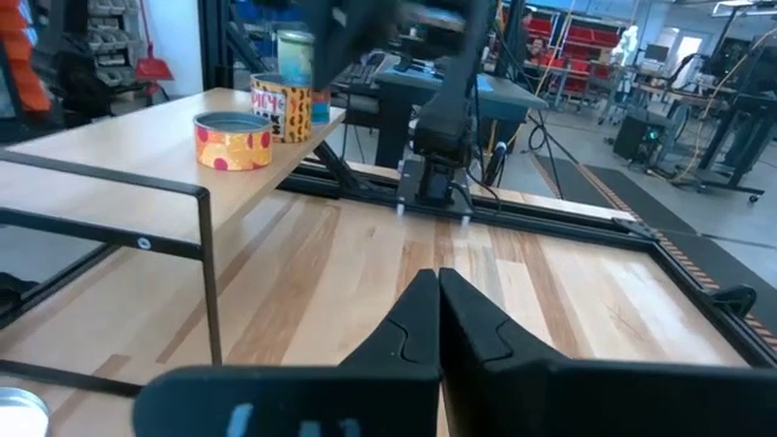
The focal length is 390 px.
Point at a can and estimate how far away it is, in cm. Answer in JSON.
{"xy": [233, 135], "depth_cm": 31.1}
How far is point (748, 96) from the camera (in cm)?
348.7
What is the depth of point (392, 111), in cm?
103.5
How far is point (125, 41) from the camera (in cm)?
346.8
